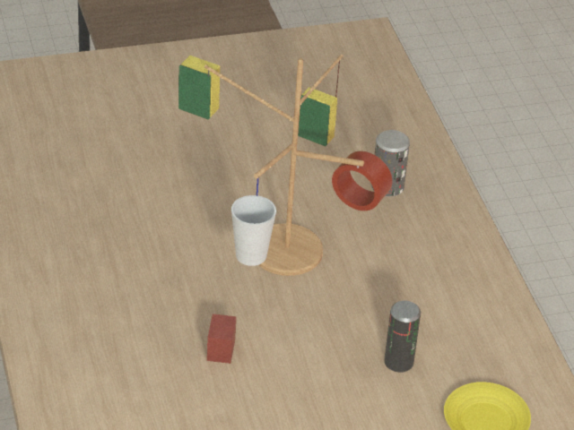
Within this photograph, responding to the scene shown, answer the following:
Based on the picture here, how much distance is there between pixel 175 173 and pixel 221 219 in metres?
0.163

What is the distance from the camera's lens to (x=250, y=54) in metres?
3.958

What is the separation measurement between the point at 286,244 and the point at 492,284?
15.49 inches

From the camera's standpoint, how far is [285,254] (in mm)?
3468

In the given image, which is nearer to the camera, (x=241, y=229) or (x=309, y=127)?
(x=241, y=229)

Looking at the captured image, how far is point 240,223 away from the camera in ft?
10.474

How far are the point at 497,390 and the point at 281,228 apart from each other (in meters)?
0.553

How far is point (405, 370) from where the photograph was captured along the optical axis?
3.268 metres

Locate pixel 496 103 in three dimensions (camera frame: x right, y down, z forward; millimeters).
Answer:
(557, -297, 4922)

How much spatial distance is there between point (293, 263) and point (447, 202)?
369mm

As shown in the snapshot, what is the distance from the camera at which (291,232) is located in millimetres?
3516

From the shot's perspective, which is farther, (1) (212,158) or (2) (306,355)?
(1) (212,158)

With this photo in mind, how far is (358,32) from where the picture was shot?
403.8 centimetres

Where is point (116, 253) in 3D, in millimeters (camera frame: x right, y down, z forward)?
(-320, 71, 3467)

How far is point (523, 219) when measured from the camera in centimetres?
457.7

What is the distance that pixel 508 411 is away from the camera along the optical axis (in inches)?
126.35
